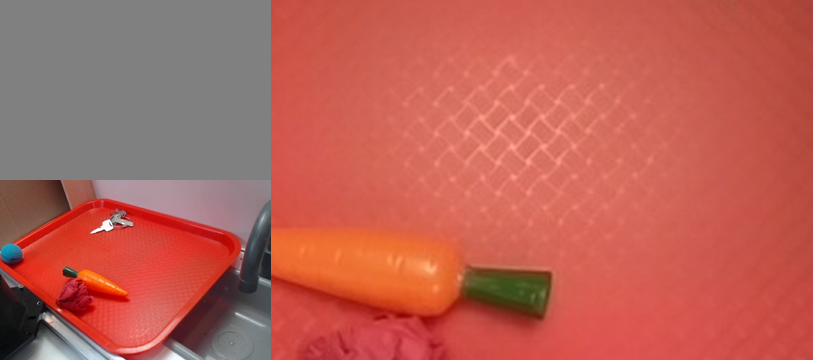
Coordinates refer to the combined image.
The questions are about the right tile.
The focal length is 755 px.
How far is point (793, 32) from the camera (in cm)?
29.5
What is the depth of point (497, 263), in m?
0.29
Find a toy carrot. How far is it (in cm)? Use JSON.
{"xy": [372, 269], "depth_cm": 26.4}
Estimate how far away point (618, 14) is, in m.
0.29
